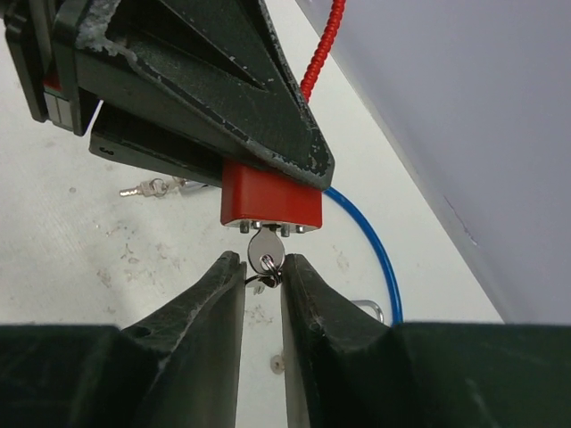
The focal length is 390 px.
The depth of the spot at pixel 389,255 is 565mm.
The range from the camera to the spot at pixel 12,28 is 89mm.
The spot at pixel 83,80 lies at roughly 95mm from the camera.
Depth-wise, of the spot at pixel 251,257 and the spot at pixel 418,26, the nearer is the spot at pixel 251,257.
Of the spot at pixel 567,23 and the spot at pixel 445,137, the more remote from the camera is the spot at pixel 445,137.
